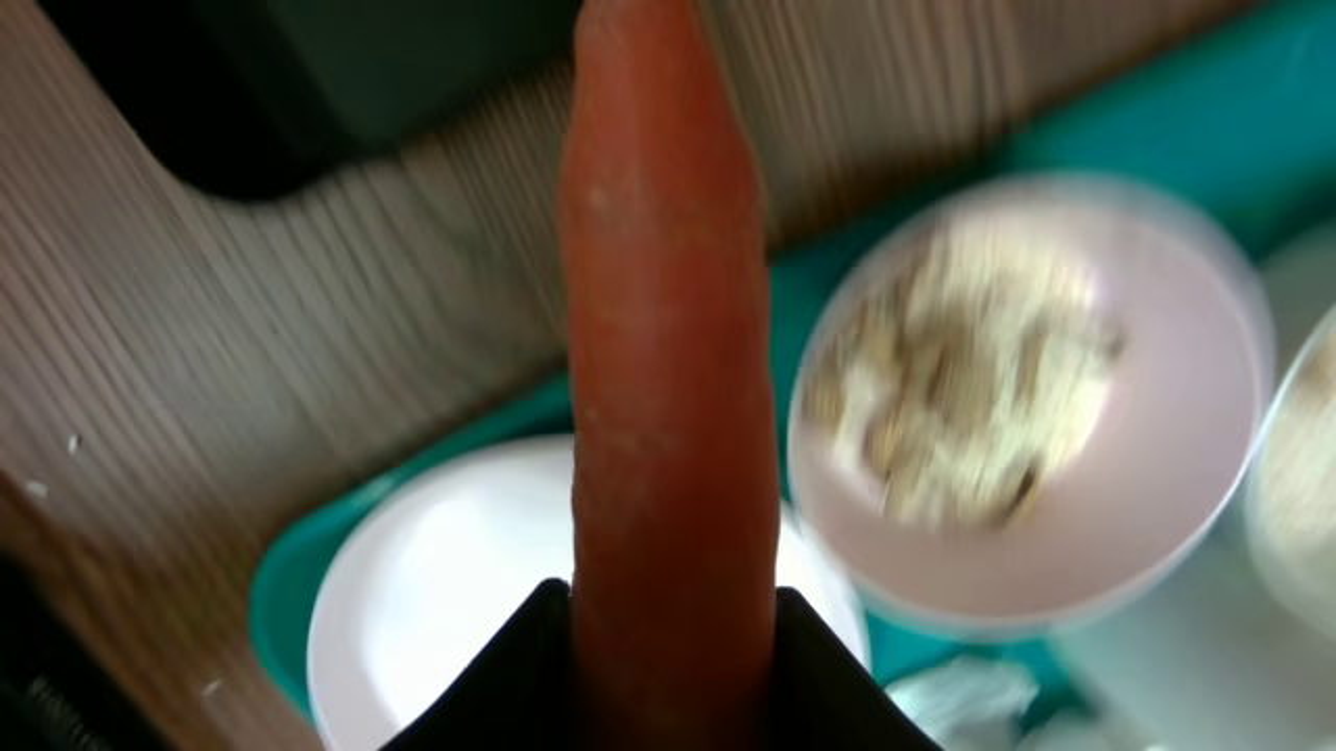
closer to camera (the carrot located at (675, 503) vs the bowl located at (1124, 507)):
carrot
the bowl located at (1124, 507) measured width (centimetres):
15.2
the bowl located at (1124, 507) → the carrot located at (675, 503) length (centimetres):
17.4
